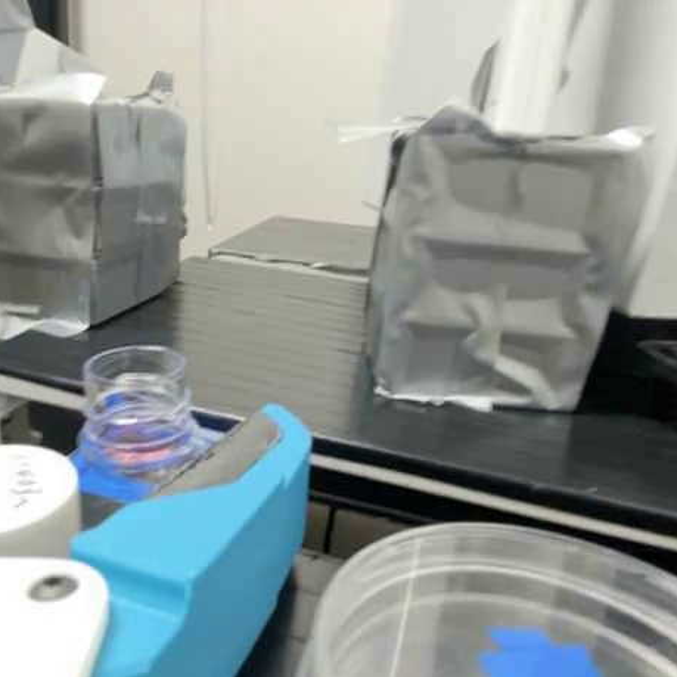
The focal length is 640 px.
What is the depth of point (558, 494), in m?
0.223
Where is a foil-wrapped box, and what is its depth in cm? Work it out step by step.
Position in the image: (506, 232)
Opposite edges: (485, 408), (520, 136)
Size in the image = sqrt((520 - 485)^2 + (408 - 136)^2) = 274 px
Actual size ≈ 11.3 cm
Distance = focal length * actual size / size in the image = 640 * 11.3 / 274 = 26.4 cm
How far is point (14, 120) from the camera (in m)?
0.318
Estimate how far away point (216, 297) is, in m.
0.416
